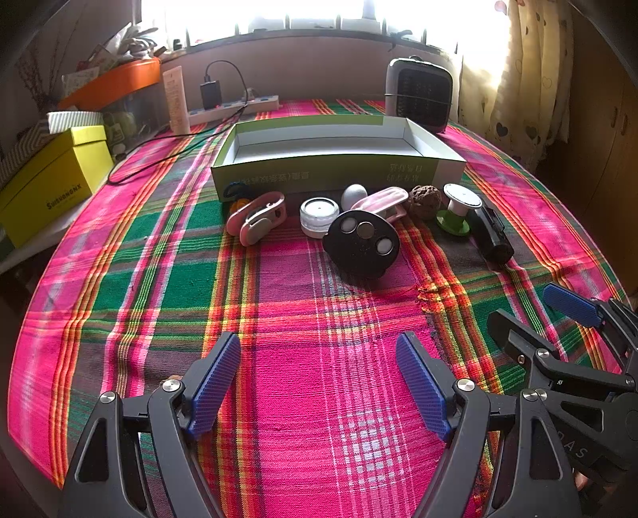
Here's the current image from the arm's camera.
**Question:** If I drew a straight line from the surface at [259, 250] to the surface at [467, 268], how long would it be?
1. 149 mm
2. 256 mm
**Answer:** 1. 149 mm

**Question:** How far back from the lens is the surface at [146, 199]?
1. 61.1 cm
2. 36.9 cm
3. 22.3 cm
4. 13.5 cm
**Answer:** 3. 22.3 cm

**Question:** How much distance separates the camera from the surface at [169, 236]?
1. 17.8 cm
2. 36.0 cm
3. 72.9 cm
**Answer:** 1. 17.8 cm

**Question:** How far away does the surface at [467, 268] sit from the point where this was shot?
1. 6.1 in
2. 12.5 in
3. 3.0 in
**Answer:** 1. 6.1 in

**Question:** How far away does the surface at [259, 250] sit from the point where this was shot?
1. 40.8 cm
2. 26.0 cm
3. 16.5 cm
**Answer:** 3. 16.5 cm

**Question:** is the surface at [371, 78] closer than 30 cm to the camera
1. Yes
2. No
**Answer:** 2. No

